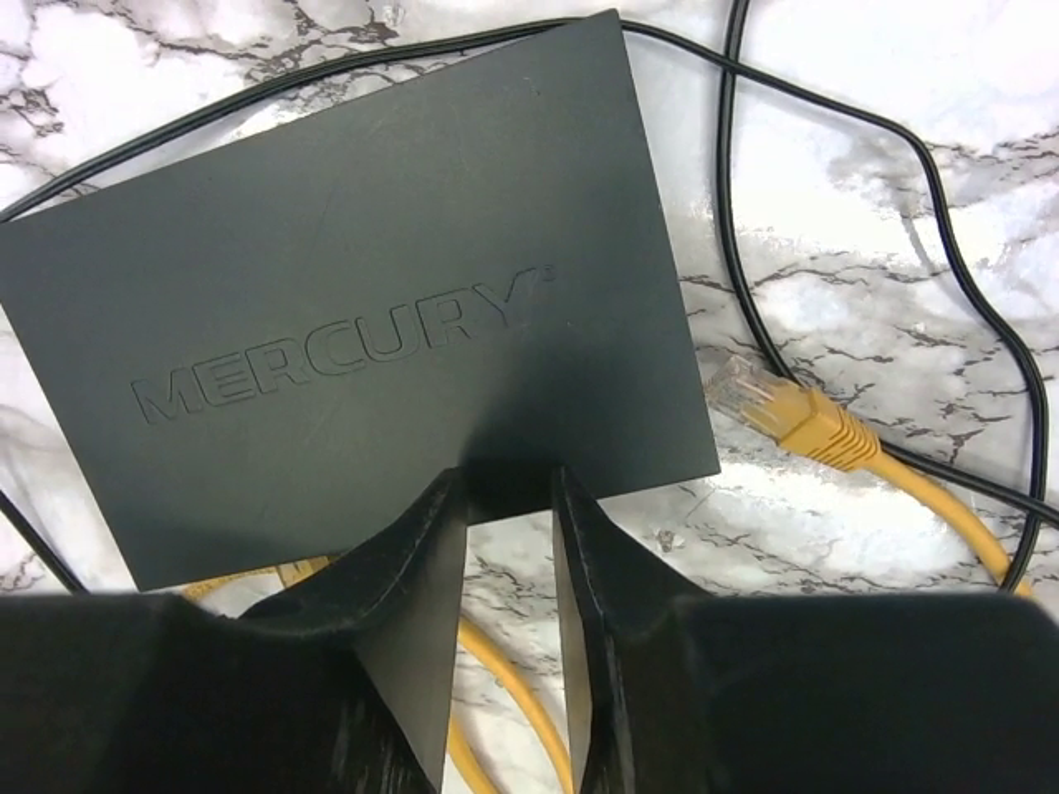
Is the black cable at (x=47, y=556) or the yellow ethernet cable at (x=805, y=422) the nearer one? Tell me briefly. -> The yellow ethernet cable.
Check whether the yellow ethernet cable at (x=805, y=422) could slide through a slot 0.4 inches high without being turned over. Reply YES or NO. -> NO.
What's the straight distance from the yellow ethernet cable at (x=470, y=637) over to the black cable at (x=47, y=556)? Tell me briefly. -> Close to 5.5 inches.
